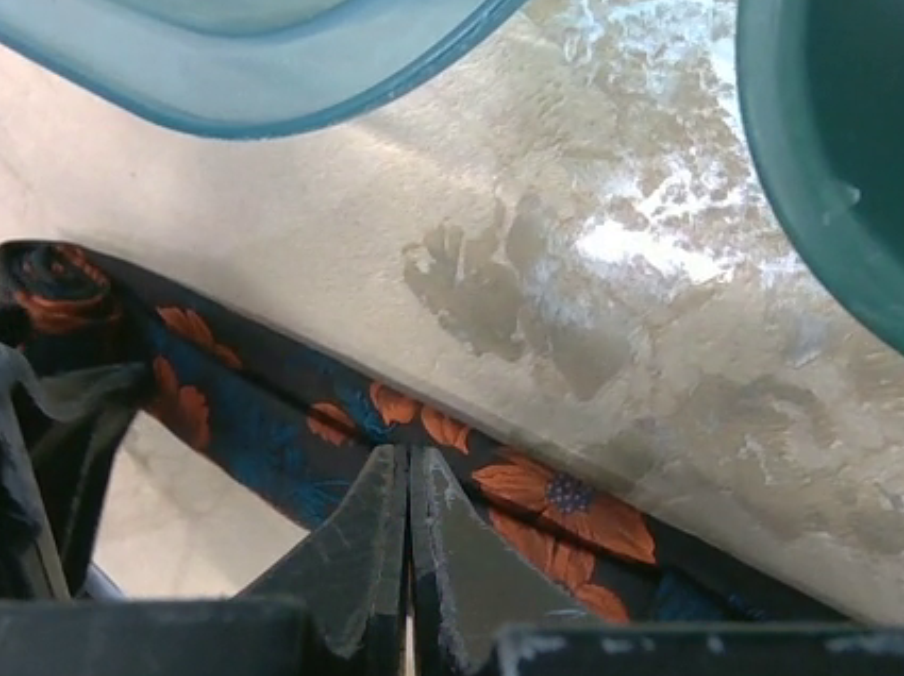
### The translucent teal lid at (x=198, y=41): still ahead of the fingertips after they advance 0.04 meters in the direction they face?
no

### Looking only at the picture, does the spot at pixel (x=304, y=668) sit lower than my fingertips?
Yes.

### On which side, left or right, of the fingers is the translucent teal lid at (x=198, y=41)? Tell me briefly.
To center on the translucent teal lid at (x=198, y=41), the arm must translate left.

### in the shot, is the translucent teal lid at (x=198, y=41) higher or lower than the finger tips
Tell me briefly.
In the shot, the translucent teal lid at (x=198, y=41) appears higher than the finger tips.

